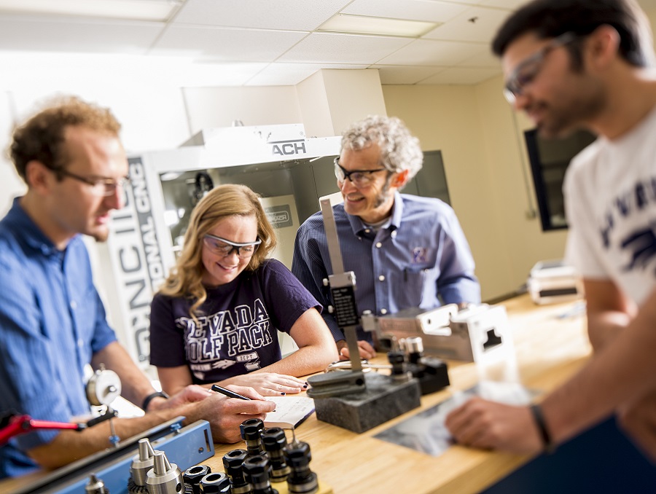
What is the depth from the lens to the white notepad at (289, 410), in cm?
159.8
